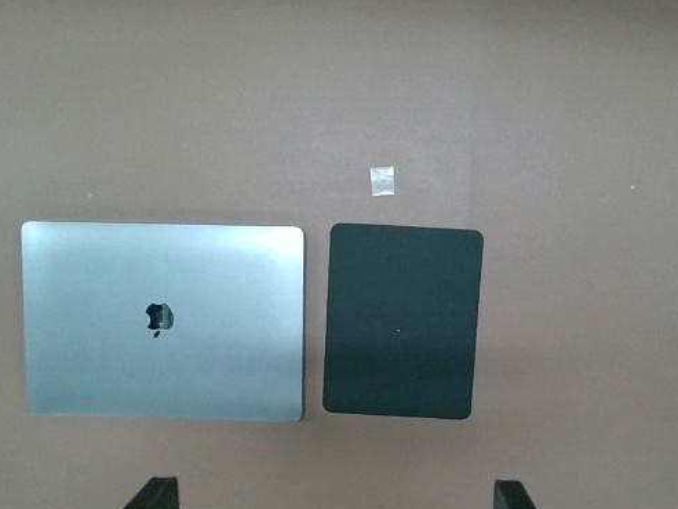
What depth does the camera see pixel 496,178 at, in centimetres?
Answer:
56.1
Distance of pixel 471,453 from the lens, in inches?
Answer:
22.3
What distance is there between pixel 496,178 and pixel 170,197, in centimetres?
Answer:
34.9
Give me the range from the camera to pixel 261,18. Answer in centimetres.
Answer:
57.7
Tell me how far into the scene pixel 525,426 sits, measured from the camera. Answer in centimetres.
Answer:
56.2
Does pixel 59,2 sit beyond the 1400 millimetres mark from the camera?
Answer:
no
